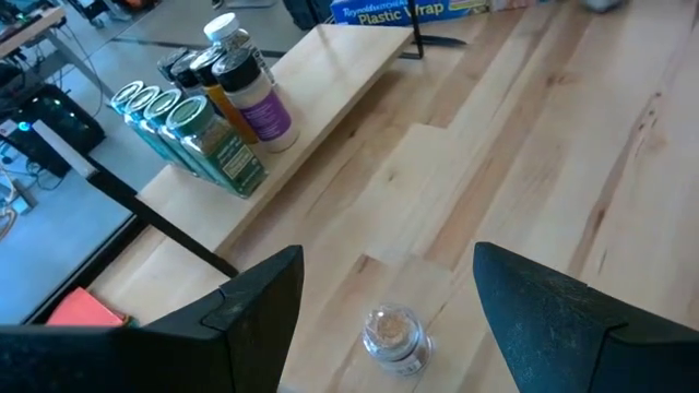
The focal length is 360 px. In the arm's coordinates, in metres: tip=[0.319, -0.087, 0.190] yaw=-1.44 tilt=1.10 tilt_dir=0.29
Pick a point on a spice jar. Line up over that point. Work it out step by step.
Spice jar: pixel (397, 340)
Going straight down, the gripper lands: below the picture
Gap right in the picture ≈ -0.024 m
Gap up in the picture ≈ 0.025 m
Picture right, in the arm's axes = (cos(yaw), sin(yaw)) = (cos(-1.44), sin(-1.44)) = (0.130, -0.991)
Picture up, in the arm's axes = (-sin(yaw), cos(yaw)) = (0.991, 0.130)
Move = gap right · picture right + gap up · picture up = -0.024 · (0.130, -0.991) + 0.025 · (0.991, 0.130) = (0.022, 0.027) m
Target = tip + move = (0.319, -0.087) + (0.022, 0.027) = (0.341, -0.060) m
Distance to move = √(0.022² + 0.027²) = 0.035 m
Lined up already (within 0.02 m)? 0.035 ≥ 0.02, so no
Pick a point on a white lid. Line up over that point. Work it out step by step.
White lid: pixel (224, 25)
Going straight down, the gripper lands: below the picture
Gap right in the picture ≈ -0.190 m
Gap up in the picture ≈ 0.392 m
Picture right, in the arm's axes = (cos(yaw), sin(yaw)) = (cos(-1.44), sin(-1.44)) = (0.130, -0.991)
Picture up, in the arm's axes = (-sin(yaw), cos(yaw)) = (0.991, 0.130)
Move = gap right · picture right + gap up · picture up = -0.190 · (0.130, -0.991) + 0.392 · (0.991, 0.130) = (0.364, 0.239) m
Target = tip + move = (0.319, -0.087) + (0.364, 0.239) = (0.683, 0.152) m
Distance to move = √(0.364² + 0.239²) = 0.435 m
Lined up already (within 0.02 m)? 0.435 ≥ 0.02, so no
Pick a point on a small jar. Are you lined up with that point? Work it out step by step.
Small jar: pixel (212, 142)
Going straight down, the gripper lands: below the picture
Gap right in the picture ≈ -0.173 m
Gap up in the picture ≈ 0.203 m
Picture right, in the arm's axes = (cos(yaw), sin(yaw)) = (cos(-1.44), sin(-1.44)) = (0.130, -0.991)
Picture up, in the arm's axes = (-sin(yaw), cos(yaw)) = (0.991, 0.130)
Move = gap right · picture right + gap up · picture up = -0.173 · (0.130, -0.991) + 0.203 · (0.991, 0.130) = (0.179, 0.198) m
Target = tip + move = (0.319, -0.087) + (0.179, 0.198) = (0.498, 0.111) m
Distance to move = √(0.179² + 0.198²) = 0.267 m
Lined up (within 0.02 m)? 0.267 ≥ 0.02, so no
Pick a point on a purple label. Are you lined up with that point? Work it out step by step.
Purple label: pixel (268, 118)
Going straight down, the gripper lands: below the picture
Gap right in the picture ≈ -0.138 m
Gap up in the picture ≈ 0.261 m
Picture right, in the arm's axes = (cos(yaw), sin(yaw)) = (cos(-1.44), sin(-1.44)) = (0.130, -0.991)
Picture up, in the arm's axes = (-sin(yaw), cos(yaw)) = (0.991, 0.130)
Move = gap right · picture right + gap up · picture up = -0.138 · (0.130, -0.991) + 0.261 · (0.991, 0.130) = (0.241, 0.171) m
Target = tip + move = (0.319, -0.087) + (0.241, 0.171) = (0.560, 0.084) m
Distance to move = √(0.241² + 0.171²) = 0.296 m
Lined up (within 0.02 m)? 0.296 ≥ 0.02, so no
